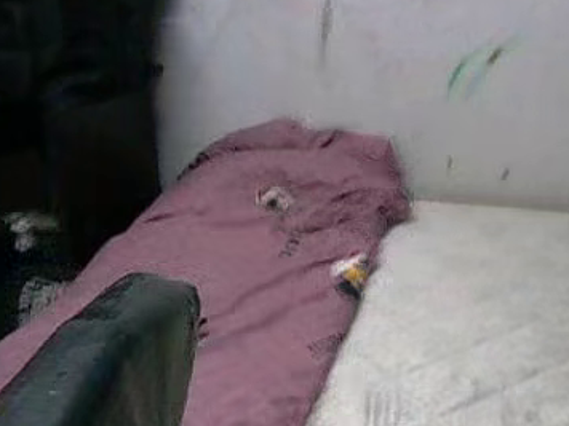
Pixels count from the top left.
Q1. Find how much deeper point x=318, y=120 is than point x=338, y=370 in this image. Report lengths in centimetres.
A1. About 59.5 centimetres.

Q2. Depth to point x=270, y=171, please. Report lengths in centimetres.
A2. About 127.2 centimetres.

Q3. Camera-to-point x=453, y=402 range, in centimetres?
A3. About 72.0 centimetres.

